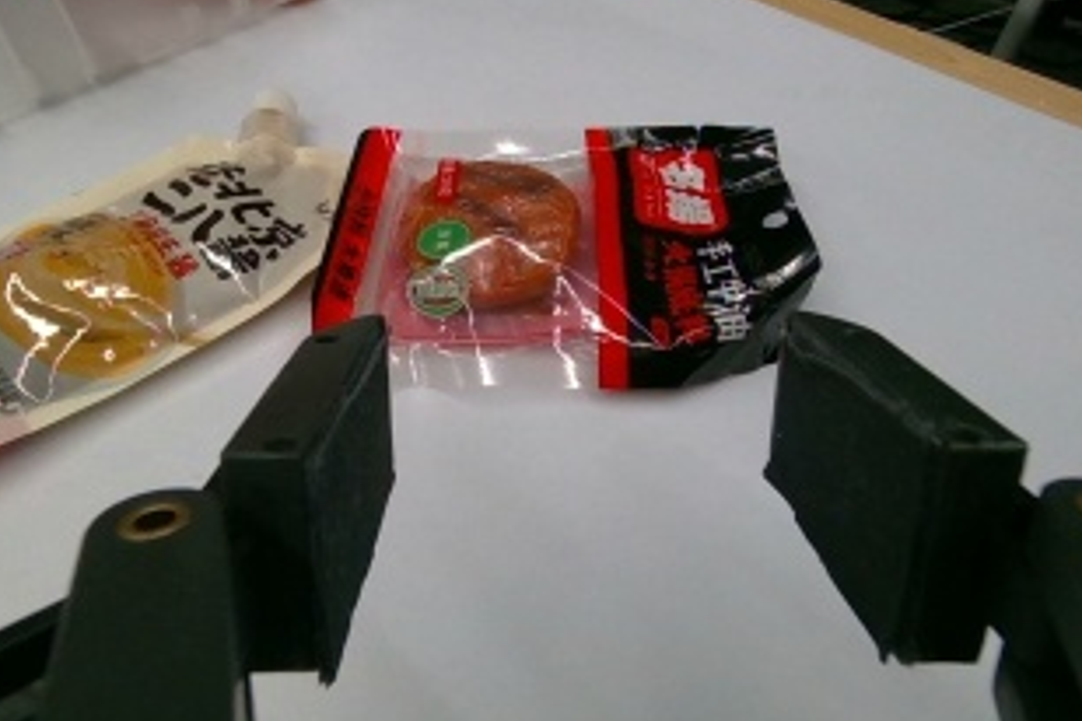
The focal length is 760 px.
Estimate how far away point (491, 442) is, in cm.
21.4
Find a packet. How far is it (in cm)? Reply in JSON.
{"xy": [590, 257], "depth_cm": 23.6}
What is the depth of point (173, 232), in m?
0.24
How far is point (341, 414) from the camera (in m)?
0.08
